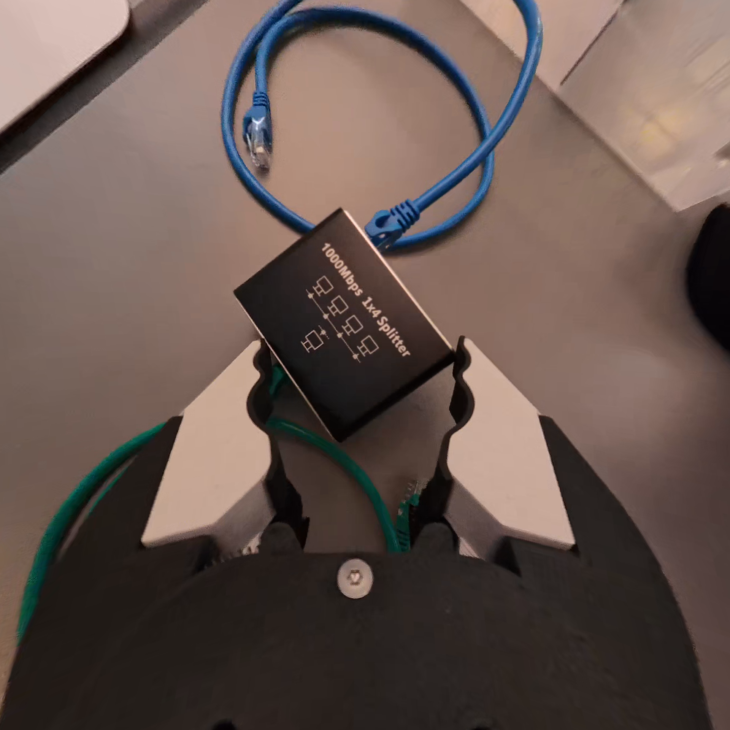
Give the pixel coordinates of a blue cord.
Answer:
[502, 126]

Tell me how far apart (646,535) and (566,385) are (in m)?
0.11

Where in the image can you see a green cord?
[355, 470]

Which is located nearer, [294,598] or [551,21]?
[294,598]

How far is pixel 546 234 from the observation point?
0.21 meters

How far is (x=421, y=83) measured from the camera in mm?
209

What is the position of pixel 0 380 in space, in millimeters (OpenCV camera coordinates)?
(-171, 7, 143)

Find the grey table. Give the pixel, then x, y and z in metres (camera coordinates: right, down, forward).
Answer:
(118, 276), at (-0.128, -0.046, 0.159)

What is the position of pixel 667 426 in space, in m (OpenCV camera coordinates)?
(0.211, 0.042, 0.213)

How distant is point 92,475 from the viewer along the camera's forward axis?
5.56 inches

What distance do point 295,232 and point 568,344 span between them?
191 millimetres

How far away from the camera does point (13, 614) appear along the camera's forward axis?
0.437 ft

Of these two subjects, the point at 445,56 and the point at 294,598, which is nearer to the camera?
the point at 294,598

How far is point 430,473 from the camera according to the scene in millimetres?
178

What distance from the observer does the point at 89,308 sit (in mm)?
154

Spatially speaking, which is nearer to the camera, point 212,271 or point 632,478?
point 212,271

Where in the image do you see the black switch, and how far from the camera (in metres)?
[347, 327], 0.124 metres

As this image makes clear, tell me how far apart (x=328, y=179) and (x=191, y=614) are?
0.21m

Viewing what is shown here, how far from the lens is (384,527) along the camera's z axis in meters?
0.16

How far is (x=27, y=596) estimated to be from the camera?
0.434 ft

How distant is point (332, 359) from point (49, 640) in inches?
3.77
